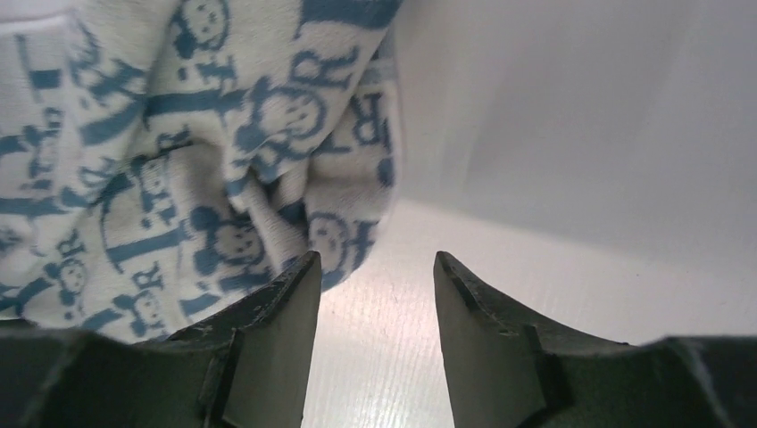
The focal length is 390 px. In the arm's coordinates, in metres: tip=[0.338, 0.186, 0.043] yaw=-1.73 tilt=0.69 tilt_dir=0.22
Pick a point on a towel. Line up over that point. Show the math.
Towel: at (178, 160)
Going straight down, the gripper lands at: (398, 232)
Error right in the image ≈ -0.105 m
Error up in the image ≈ 0.033 m
Image right, in the arm's axes = (cos(yaw), sin(yaw)) = (cos(-1.73), sin(-1.73)) = (-0.159, -0.987)
Image up, in the arm's axes = (-sin(yaw), cos(yaw)) = (0.987, -0.159)
Move = error right × image right + error up × image up = -0.105 × (-0.159, -0.987) + 0.033 × (0.987, -0.159) = (0.049, 0.098) m
Target = tip + move = (0.338, 0.186) + (0.049, 0.098) = (0.387, 0.284) m
Length of the move = √(0.049² + 0.098²) = 0.110 m
Lined up before moving (within 0.02 m)? 0.110 ≥ 0.02, so no
